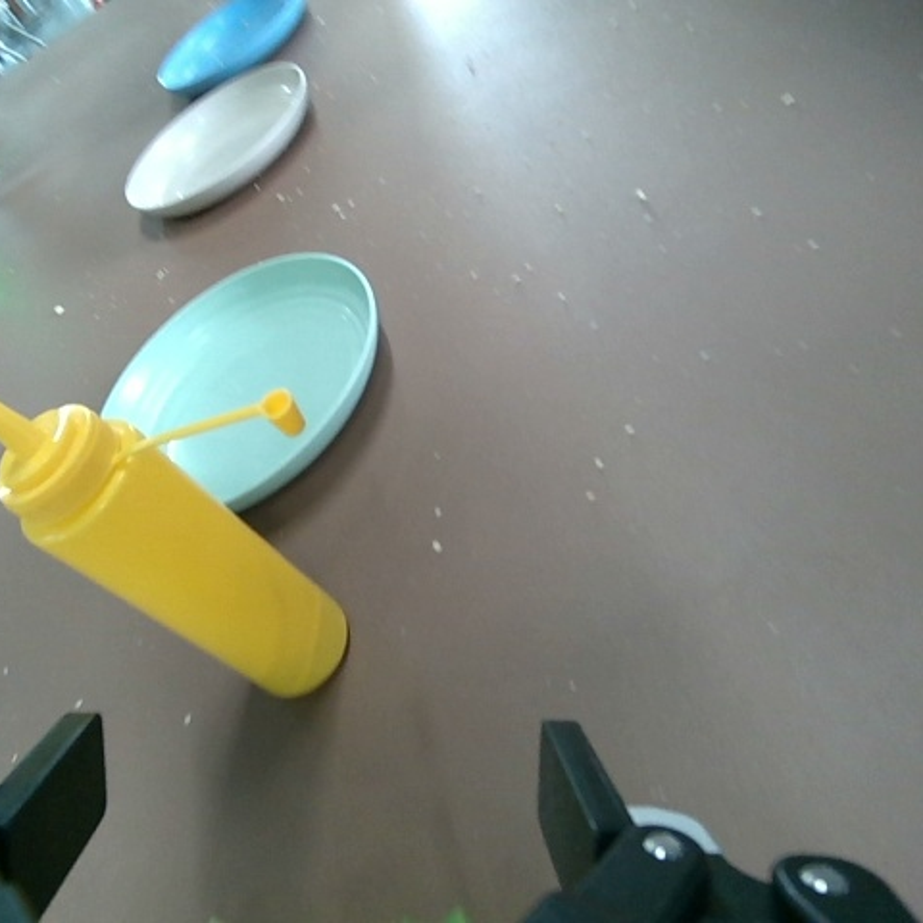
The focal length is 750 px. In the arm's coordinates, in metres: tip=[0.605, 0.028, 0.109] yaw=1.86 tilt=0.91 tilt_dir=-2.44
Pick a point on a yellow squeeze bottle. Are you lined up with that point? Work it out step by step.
Yellow squeeze bottle: at (110, 508)
Going straight down, the gripper lands at: (507, 843)
Gap right in the picture ≈ -0.067 m
Gap up in the picture ≈ 0.074 m
Picture right, in the arm's axes = (cos(yaw), sin(yaw)) = (cos(1.86), sin(1.86)) = (-0.285, 0.958)
Picture up, in the arm's axes = (-sin(yaw), cos(yaw)) = (-0.958, -0.285)
Move = gap right · picture right + gap up · picture up = -0.067 · (-0.285, 0.958) + 0.074 · (-0.958, -0.285) = (-0.052, -0.085) m
New position = tip + move = (0.605, 0.028) + (-0.052, -0.085) = (0.553, -0.057) m
Distance to move = √((-0.052)² + (-0.085)²) = 0.100 m
Lined up (within 0.02 m)? 0.100 ≥ 0.02, so no
